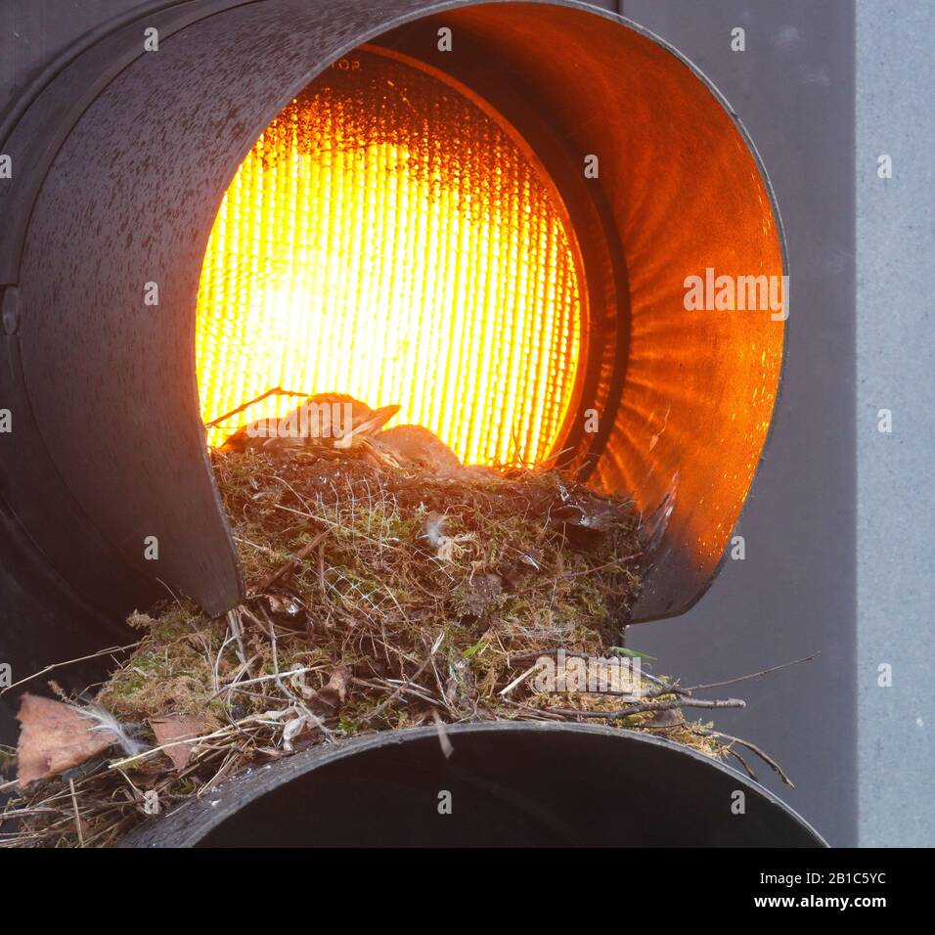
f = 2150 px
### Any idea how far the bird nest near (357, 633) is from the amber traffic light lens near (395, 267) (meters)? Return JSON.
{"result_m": 0.171}

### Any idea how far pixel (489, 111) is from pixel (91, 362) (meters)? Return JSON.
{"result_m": 0.227}

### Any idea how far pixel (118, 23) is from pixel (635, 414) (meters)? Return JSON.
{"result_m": 0.282}

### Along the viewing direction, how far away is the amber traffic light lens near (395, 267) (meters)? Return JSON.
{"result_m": 0.904}

